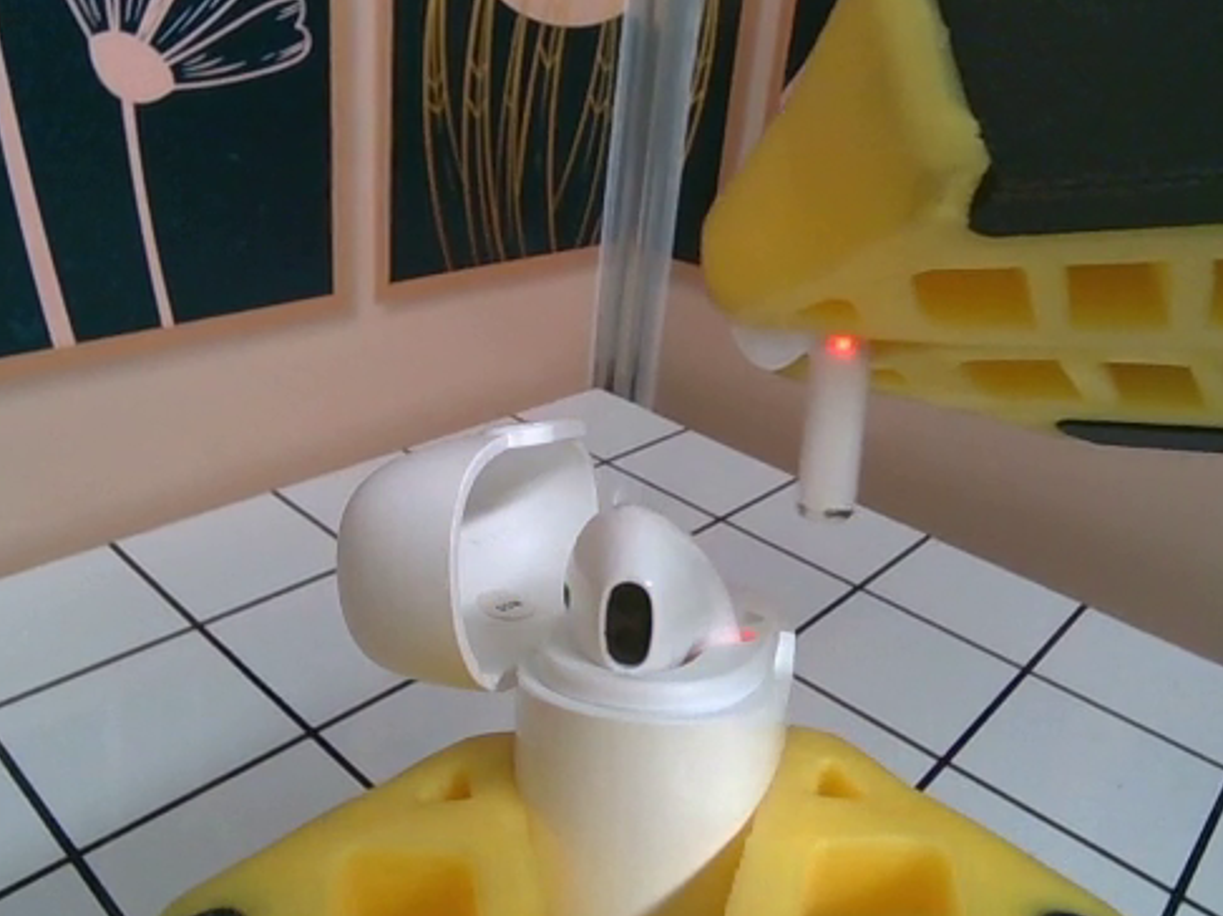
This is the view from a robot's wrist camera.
### Suppose the case lid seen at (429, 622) stays put and the white earbud seen at (645, 597) is blown toward it. Would the white earbud seen at (645, 597) drift to the right in the photo?
no

### Which edge of the image, left or right, should be trimmed inward to remove the case lid while keeping the white earbud seen at (645, 597)?
left

